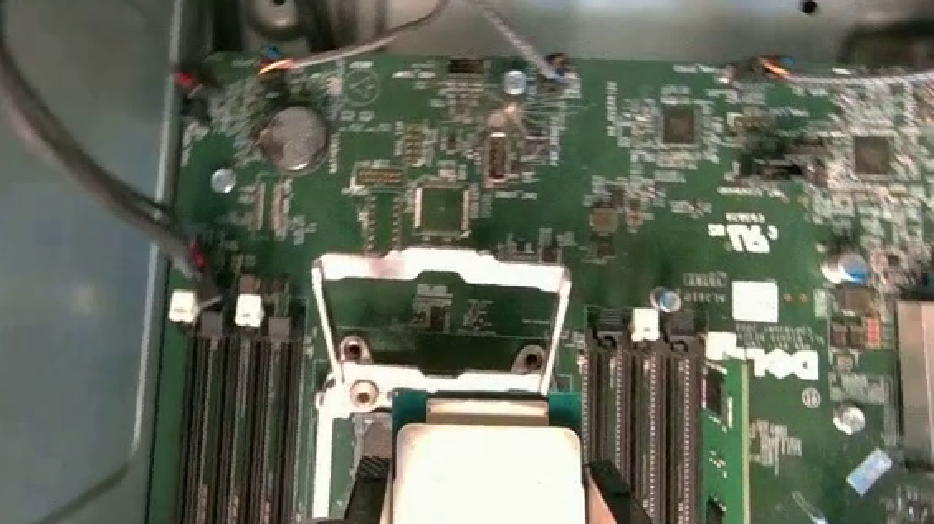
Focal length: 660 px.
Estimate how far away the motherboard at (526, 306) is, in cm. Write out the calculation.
Physical size ≈ 20.3 cm
Edge pixels: (221, 301), (897, 314)
Size in the image = √((897 − 221)² + (314 − 301)²) = 676 px
Depth = focal length × physical size / size in the image = 660 × 20.3 / 676 = 19.8 cm
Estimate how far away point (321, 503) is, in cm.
20.0
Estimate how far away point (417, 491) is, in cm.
14.6
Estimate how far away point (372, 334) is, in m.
0.206
